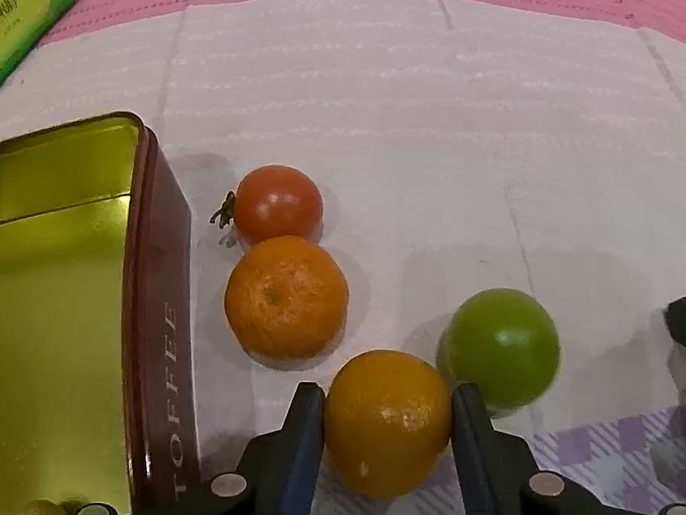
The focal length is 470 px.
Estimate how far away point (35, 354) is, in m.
0.14
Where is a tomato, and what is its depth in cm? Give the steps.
Pixel: (276, 202)
Endpoints: (238, 185), (313, 234)
Size in pixels = √((313 - 238)² + (234 - 185)²) = 90 px
True size ≈ 3.0 cm
Depth = focal length × true size / size in pixels = 470 × 3.0 / 90 = 15.7 cm
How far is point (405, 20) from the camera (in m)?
0.23
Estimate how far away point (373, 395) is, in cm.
10.9
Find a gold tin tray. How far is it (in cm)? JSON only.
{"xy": [7, 356], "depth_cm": 13.5}
